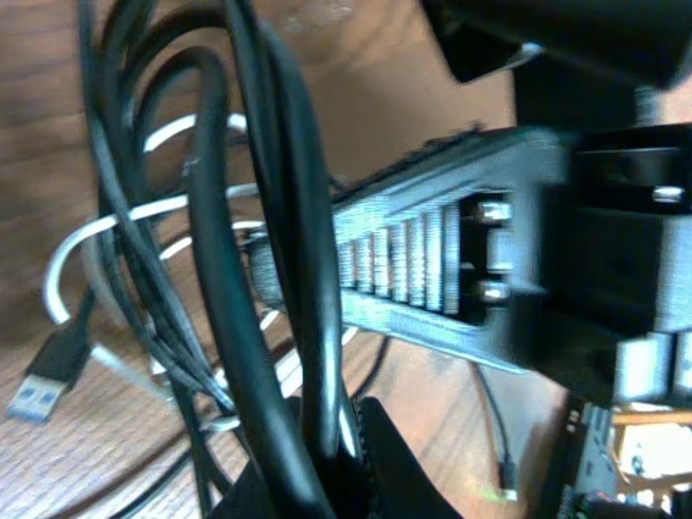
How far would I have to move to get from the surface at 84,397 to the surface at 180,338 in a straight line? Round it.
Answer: Roughly 6 cm.
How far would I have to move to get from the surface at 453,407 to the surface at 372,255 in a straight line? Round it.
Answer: Roughly 27 cm.
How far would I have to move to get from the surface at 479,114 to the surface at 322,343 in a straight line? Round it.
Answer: Roughly 49 cm.
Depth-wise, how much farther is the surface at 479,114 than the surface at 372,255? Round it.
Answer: Roughly 38 cm.
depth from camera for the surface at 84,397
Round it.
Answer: Roughly 18 cm.
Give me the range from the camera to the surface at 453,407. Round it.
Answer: Roughly 35 cm.
